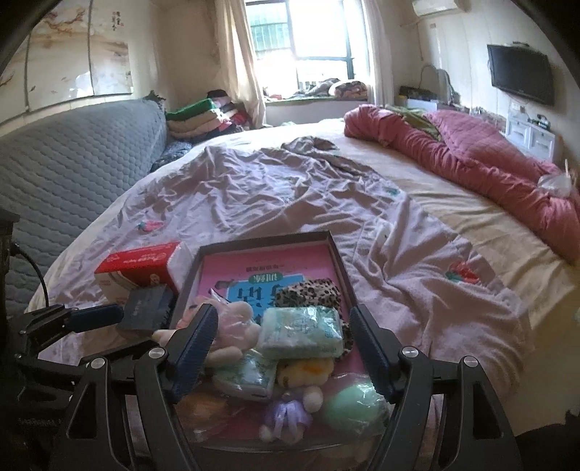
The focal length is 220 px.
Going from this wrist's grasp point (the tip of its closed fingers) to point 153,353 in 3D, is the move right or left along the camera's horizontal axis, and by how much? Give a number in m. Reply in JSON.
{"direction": "left", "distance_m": 0.055}

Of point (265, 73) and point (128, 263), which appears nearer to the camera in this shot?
point (128, 263)

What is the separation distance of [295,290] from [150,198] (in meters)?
0.682

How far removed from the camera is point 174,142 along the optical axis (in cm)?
148.6

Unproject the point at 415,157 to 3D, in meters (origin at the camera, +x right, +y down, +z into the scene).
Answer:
(0.509, -0.356, 0.722)

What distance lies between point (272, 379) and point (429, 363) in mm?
146

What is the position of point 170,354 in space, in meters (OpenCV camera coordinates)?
(-0.046, 0.043, 0.074)

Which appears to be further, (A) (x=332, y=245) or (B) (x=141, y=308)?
(A) (x=332, y=245)

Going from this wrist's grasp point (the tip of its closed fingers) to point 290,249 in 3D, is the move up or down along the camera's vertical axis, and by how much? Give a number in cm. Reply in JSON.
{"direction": "up", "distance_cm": 3.5}

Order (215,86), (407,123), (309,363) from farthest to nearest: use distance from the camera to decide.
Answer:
(215,86) → (407,123) → (309,363)

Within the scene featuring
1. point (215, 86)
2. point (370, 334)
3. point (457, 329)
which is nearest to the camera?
point (370, 334)

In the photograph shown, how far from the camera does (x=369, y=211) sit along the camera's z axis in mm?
463

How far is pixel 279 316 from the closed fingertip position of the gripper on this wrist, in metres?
0.088

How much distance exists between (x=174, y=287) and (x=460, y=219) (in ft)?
1.874

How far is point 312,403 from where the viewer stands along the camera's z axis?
0.153 m

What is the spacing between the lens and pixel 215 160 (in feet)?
2.517

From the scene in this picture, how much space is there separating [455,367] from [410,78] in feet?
11.965

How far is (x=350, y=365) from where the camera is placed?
205 mm

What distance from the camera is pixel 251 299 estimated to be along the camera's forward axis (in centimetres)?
30.4

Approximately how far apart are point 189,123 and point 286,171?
4.817ft

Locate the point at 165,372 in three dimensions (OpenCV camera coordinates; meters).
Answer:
(-0.046, 0.048, 0.067)

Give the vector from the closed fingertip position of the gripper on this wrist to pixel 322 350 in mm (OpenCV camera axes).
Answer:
(31, 53, 51)

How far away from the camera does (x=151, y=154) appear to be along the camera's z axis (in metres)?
1.252

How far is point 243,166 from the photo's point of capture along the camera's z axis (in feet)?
2.628

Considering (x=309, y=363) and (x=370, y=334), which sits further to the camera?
(x=309, y=363)

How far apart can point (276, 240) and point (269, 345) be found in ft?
0.696

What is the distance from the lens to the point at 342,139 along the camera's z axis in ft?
3.460
